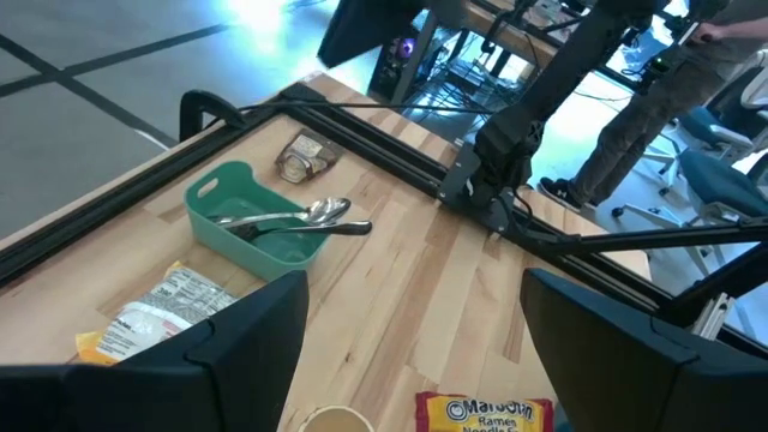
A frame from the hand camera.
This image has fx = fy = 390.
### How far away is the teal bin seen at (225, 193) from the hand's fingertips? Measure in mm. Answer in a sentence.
Distance from the claw tips to the teal bin seen at (225, 193) is estimated at 424 mm.

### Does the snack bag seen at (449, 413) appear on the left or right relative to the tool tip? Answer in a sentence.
The snack bag seen at (449, 413) lies to the gripper's right.

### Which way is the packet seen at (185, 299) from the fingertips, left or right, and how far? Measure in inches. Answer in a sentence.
The lateral move that lines the hand up with the packet seen at (185, 299) is 7.6 in to the left.

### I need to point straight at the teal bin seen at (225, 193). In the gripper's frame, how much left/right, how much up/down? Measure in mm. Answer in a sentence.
The alignment correction needed for the teal bin seen at (225, 193) in the tool frame is 210 mm to the left and 77 mm down.

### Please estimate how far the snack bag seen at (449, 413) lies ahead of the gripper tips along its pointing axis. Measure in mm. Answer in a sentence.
Depth-wise, along the approach, the snack bag seen at (449, 413) lies in front of the fingers by 193 mm.

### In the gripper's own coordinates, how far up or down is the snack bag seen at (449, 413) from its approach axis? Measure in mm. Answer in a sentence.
The TCP, moving up or down in the gripper frame to center on the snack bag seen at (449, 413), needs to go 251 mm down.

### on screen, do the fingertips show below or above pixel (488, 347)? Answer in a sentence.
In the shot, the fingertips are above pixel (488, 347).

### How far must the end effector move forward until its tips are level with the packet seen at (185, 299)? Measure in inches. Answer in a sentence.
Moving straight along its axis, the tool tip reaches the level of the packet seen at (185, 299) after 8.2 in.

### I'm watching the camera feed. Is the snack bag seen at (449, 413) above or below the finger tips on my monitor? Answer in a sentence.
In the photo, the snack bag seen at (449, 413) is below the finger tips.

